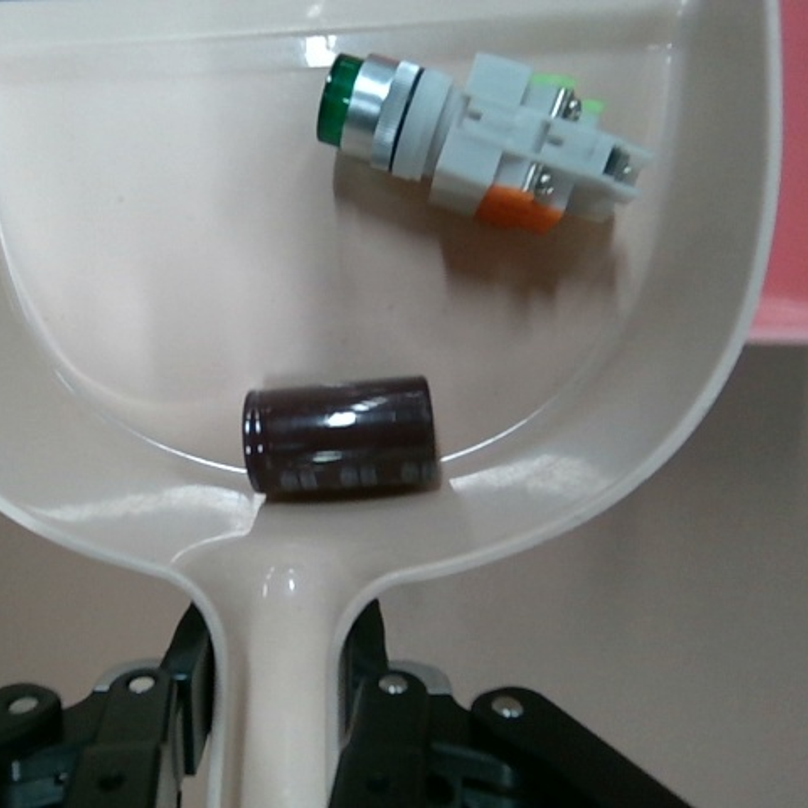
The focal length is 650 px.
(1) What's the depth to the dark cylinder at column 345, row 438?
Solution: 18.1 cm
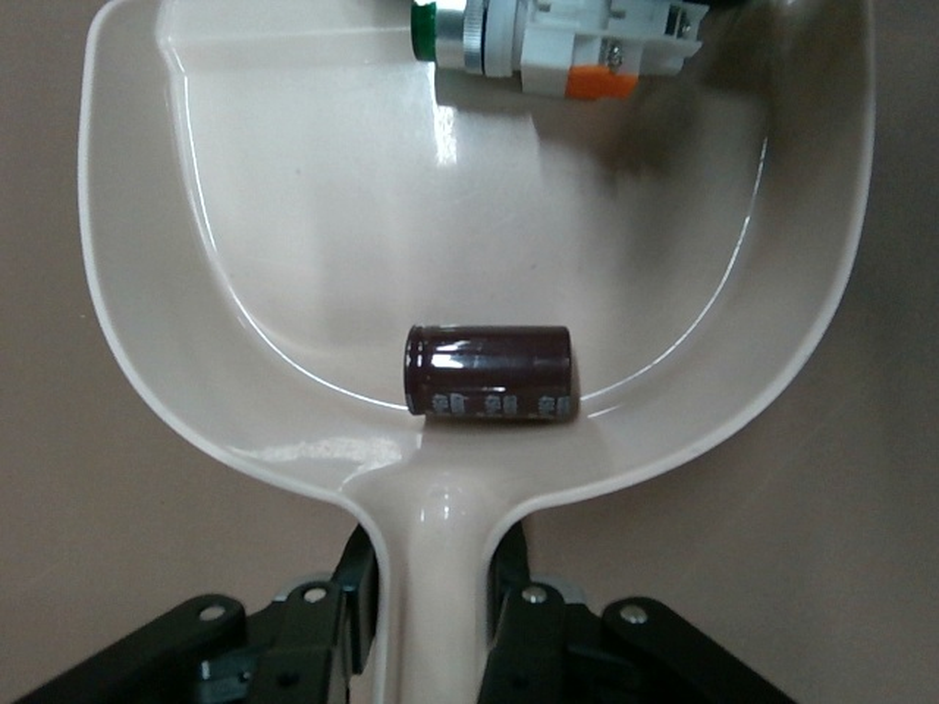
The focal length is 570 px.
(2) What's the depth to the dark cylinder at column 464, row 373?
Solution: 18.0 cm
